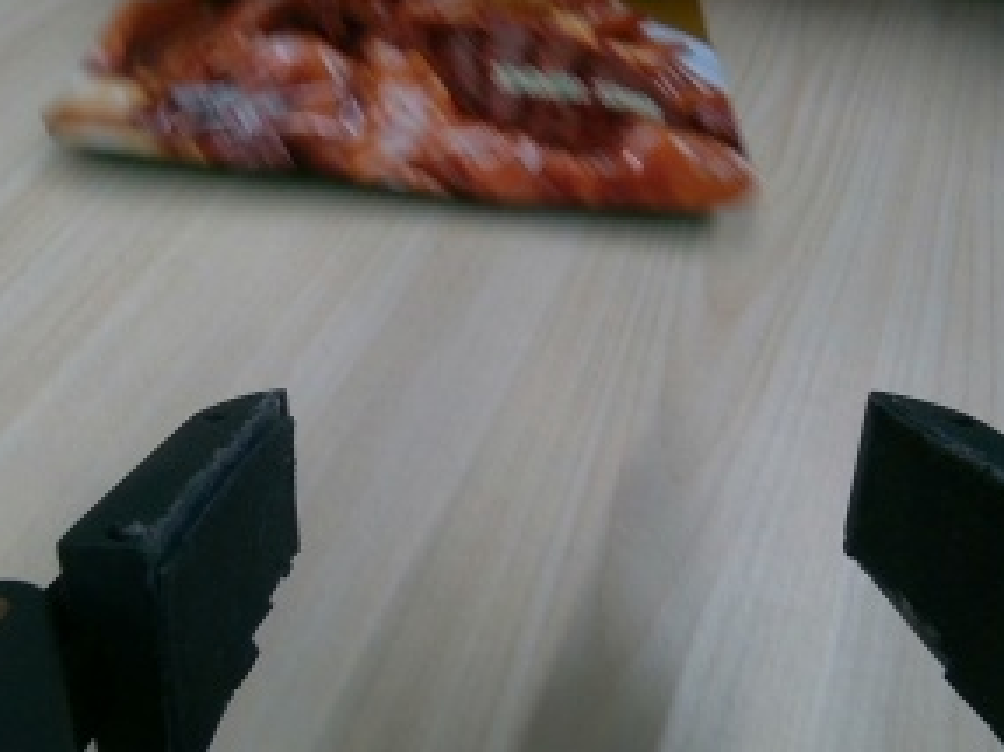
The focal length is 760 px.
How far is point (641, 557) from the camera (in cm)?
14.3
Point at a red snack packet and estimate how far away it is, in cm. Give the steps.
Pixel: (414, 82)
Edges: (87, 67), (727, 95)
Apparent size = √((727 - 87)² + (95 - 67)²) = 641 px
Real size ≈ 15.3 cm
Depth = focal length × real size / apparent size = 760 × 15.3 / 641 = 18.1 cm
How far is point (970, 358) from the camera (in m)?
0.176
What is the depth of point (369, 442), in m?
0.148
